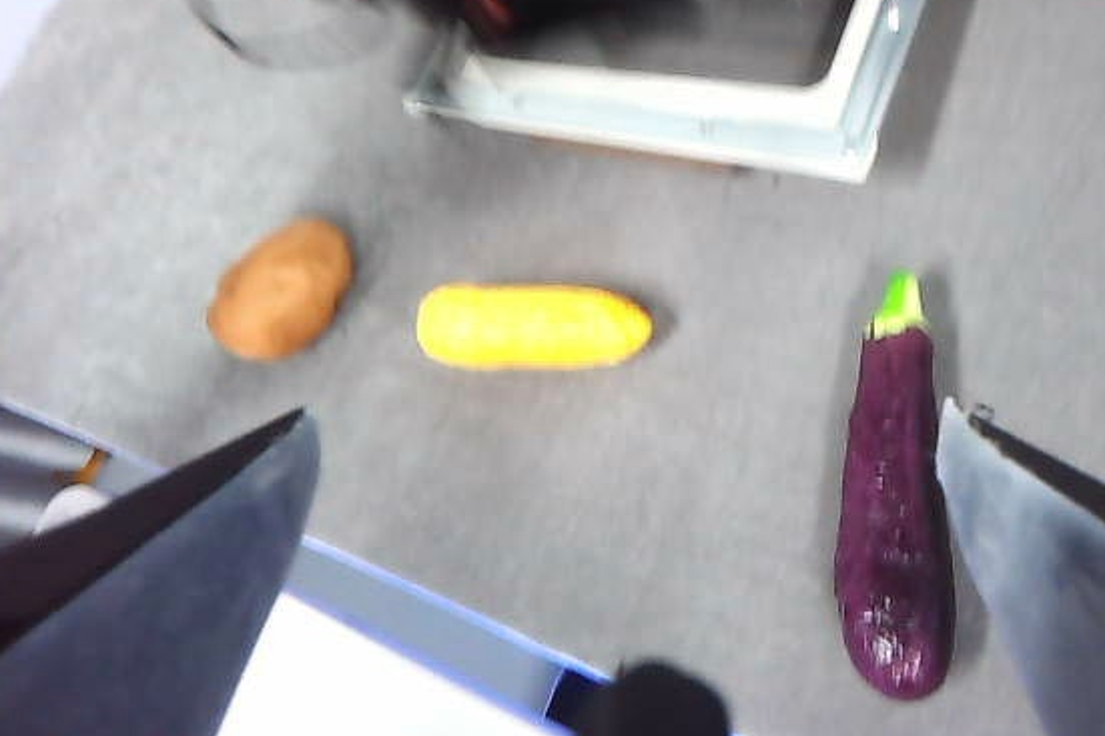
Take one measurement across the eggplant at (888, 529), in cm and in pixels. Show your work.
Actual size: about 15.0 cm
Edges: (871, 321), (903, 699)
Size in the image = sqrt((903 - 871)^2 + (699 - 321)^2) = 379 px
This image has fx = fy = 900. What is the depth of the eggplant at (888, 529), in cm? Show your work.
Distance from the camera = focal length * actual size / size in the image = 900 * 15.0 / 379 = 35.6 cm
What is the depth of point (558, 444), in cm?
46.6
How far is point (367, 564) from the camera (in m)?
0.485
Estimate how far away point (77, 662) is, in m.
0.079
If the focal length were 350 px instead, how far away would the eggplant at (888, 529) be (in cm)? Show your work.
Distance from the camera = focal length * actual size / size in the image = 350 * 15.0 / 379 = 13.9 cm
